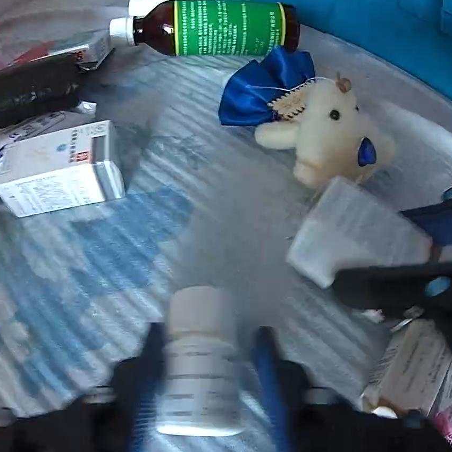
- Report the depth value at the little white pill bottle located at (202,360).
A) 19cm
B) 10cm
C) 5cm
D) 37cm
- B) 10cm
